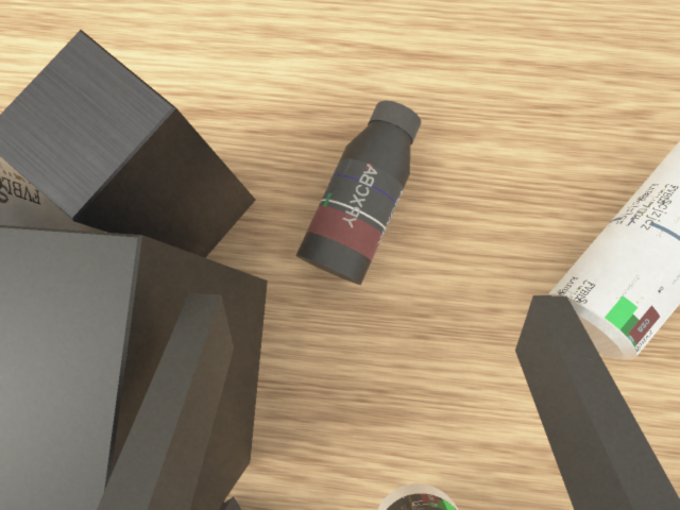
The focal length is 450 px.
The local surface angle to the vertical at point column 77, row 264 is 90°.
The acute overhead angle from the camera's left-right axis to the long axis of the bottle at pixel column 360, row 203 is 66°.
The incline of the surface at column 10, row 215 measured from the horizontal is 90°.
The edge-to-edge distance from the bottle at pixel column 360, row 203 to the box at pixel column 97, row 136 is 43 millimetres.
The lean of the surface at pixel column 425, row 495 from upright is 1°.
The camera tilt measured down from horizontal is 83°.
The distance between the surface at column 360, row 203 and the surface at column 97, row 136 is 133 millimetres.
